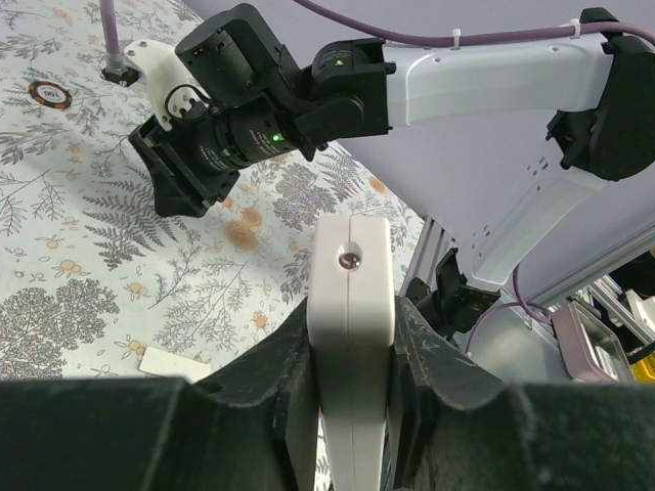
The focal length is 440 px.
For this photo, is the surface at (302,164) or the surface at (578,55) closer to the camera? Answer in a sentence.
In the comparison between the surface at (302,164) and the surface at (578,55), the closer to the camera is the surface at (578,55).
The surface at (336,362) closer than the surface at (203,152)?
Yes.
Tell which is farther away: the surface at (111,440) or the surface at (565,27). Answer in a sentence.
Between the surface at (111,440) and the surface at (565,27), the more distant from the lens is the surface at (565,27).
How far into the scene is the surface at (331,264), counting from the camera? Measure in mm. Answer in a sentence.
Relative to the camera, the surface at (331,264) sits at a depth of 105 millimeters.
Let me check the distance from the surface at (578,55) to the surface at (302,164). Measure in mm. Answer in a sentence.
The 3D distance between the surface at (578,55) and the surface at (302,164) comes to 476 millimeters.
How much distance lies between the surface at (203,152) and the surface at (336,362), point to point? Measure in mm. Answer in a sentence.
The surface at (336,362) lies at a distance from the surface at (203,152) of about 351 millimeters.
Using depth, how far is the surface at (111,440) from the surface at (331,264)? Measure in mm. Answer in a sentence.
As the crow flies, the surface at (111,440) to the surface at (331,264) is 76 millimeters.
